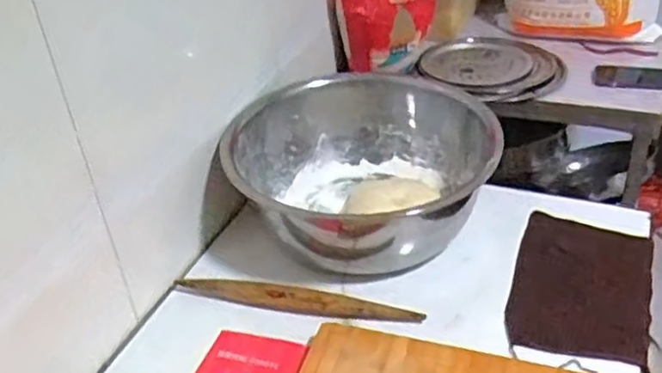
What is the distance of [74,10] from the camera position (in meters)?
1.328

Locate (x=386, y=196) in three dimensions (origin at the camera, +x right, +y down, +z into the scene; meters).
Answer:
(0.087, 0.015, 1.070)

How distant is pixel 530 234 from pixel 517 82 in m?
0.366

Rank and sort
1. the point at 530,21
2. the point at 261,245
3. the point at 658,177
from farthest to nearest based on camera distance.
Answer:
the point at 658,177 > the point at 530,21 > the point at 261,245

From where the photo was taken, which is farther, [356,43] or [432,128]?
[356,43]

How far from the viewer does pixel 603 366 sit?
799 millimetres

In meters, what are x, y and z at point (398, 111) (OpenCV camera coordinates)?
(0.115, -0.128, 1.161)

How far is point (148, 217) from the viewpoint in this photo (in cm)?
132.0

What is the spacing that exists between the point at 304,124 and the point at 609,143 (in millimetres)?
879

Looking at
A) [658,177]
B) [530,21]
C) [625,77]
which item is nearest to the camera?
[625,77]

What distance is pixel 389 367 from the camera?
79.1 cm

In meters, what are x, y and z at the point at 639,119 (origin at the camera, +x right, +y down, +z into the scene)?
(0.554, -0.120, 1.229)

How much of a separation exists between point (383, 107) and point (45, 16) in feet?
2.286

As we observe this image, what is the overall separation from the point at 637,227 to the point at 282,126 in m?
0.570

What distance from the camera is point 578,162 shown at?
1.656 meters

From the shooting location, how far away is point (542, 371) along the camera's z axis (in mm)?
757

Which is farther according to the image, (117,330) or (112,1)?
(112,1)

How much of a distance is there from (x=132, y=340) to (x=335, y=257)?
0.285 metres

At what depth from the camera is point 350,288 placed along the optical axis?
0.934 m

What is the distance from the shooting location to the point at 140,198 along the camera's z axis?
1316mm

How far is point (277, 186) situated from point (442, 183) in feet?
0.905

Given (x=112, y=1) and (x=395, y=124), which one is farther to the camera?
(x=112, y=1)

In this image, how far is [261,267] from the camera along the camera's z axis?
1026 mm
